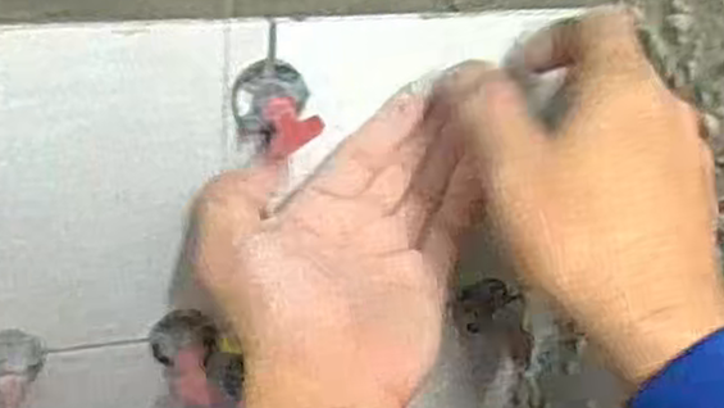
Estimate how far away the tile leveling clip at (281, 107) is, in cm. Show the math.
Opposite edges: (250, 64), (292, 155)
Real size ~ 4.1 cm
Apparent size = sqrt((292 - 250)**2 + (155 - 64)**2) = 100 px
Focal length ~ 970 px
Distance = focal length * real size / apparent size = 970 * 4.1 / 100 = 39.8 cm
